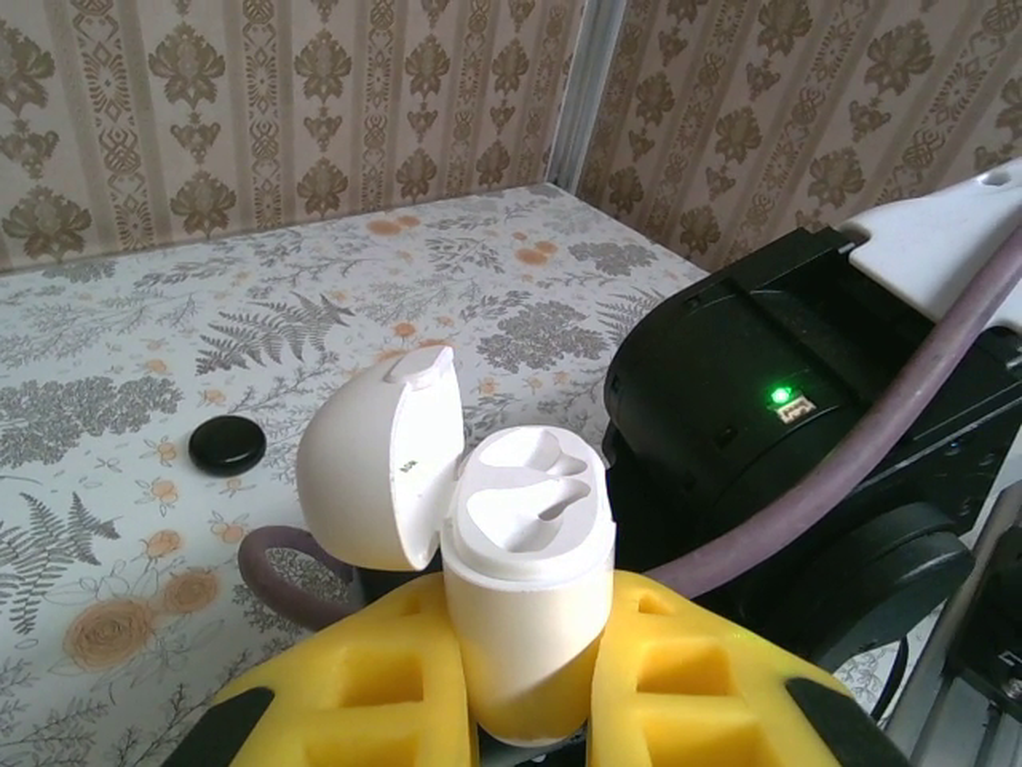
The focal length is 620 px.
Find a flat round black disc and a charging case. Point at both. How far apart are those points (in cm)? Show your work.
Flat round black disc: pixel (229, 443), depth ≈ 42.2 cm
Charging case: pixel (527, 576), depth ≈ 6.6 cm
Offset across the image ≈ 19.8 cm
Depth offset = 42.2 − 6.6 = 35.6 cm
Total distance = √(offset across the image² + depth offset²) = √(19.8² + 35.6²) = 40.7 cm
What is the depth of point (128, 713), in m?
0.301
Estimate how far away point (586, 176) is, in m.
1.018
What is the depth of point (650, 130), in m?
0.906
